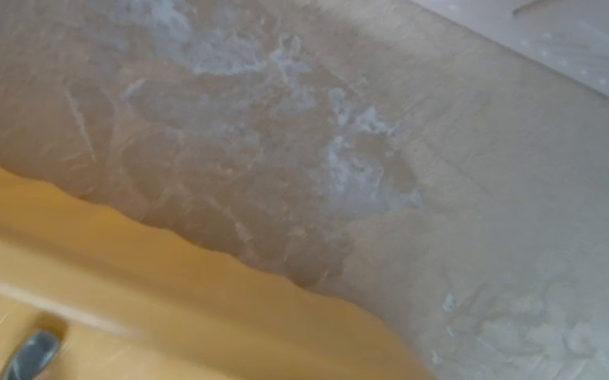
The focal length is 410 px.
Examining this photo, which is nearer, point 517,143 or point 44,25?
point 44,25

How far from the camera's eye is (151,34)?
0.11m

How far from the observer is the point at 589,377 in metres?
0.14

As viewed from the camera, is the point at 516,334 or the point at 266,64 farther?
the point at 516,334

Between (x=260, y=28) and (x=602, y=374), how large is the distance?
5.80 inches

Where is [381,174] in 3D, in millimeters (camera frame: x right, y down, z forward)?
(22, -5, 119)

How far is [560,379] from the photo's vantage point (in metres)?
0.14

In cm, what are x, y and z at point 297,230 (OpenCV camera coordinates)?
(-0.2, 1.0, 11.8)

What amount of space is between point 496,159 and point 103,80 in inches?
4.46

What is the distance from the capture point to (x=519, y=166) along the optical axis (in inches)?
4.89

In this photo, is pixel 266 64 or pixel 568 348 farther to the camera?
pixel 568 348

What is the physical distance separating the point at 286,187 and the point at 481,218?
5.9cm

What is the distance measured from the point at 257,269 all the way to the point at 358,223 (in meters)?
0.03

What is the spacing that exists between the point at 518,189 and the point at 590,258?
3.3 cm

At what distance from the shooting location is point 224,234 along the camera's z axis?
0.12m

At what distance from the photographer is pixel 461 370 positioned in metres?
0.13

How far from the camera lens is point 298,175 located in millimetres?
116

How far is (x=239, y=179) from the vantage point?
0.375 ft

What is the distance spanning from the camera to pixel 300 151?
11.5 cm

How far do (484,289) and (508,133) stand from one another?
0.04 metres

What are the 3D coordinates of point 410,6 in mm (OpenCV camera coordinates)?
(30, -49, 113)
